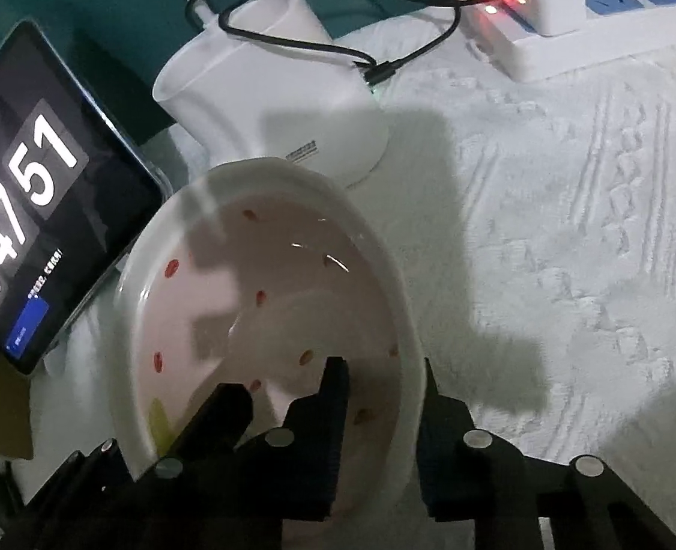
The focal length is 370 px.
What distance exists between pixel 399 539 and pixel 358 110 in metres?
0.191

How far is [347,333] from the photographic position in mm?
133

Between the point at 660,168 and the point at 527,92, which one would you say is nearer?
the point at 660,168

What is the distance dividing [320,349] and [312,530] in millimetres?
70

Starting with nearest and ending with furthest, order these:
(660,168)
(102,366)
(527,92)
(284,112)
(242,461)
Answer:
(242,461) < (660,168) < (527,92) < (284,112) < (102,366)

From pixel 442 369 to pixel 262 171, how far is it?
0.090 m

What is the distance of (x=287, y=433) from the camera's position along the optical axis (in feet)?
0.274

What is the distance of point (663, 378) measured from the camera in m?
0.085

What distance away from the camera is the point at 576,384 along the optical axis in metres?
0.100

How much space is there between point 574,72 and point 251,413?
211 millimetres

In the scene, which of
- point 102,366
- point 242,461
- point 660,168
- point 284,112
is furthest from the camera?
point 102,366

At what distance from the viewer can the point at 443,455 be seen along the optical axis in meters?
0.072

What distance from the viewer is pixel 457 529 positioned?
0.102 m

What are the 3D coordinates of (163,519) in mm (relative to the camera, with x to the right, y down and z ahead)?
(-35, 47, 54)

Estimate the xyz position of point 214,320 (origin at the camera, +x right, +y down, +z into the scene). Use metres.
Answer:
(-0.052, 0.019, 0.149)

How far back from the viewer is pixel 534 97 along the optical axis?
5.49 inches

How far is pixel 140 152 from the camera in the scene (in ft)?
0.625

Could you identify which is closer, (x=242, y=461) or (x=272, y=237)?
(x=242, y=461)

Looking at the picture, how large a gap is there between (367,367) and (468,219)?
0.068 meters

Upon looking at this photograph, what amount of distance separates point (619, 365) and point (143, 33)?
29.1 centimetres

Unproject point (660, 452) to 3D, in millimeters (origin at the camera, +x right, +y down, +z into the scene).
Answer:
(105, 61, 77)

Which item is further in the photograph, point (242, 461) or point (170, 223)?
point (170, 223)

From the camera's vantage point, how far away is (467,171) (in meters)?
0.144
